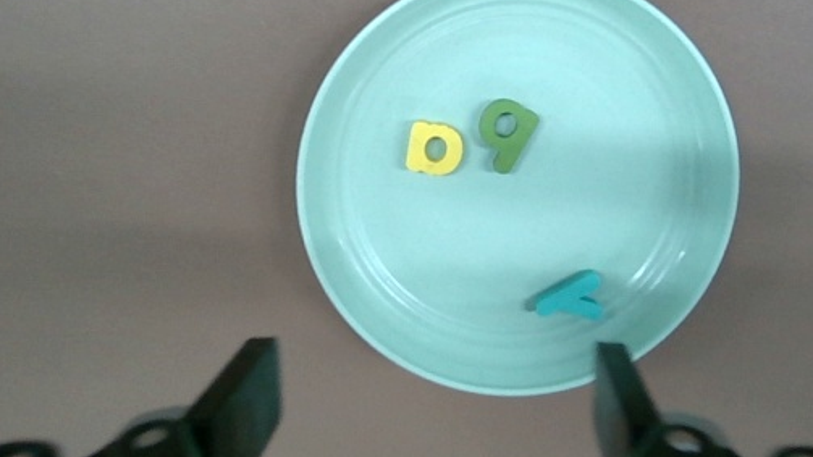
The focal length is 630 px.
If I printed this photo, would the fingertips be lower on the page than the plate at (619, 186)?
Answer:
yes
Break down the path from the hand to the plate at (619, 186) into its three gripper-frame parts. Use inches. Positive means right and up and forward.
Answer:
[3.1, 0.8, 5.6]
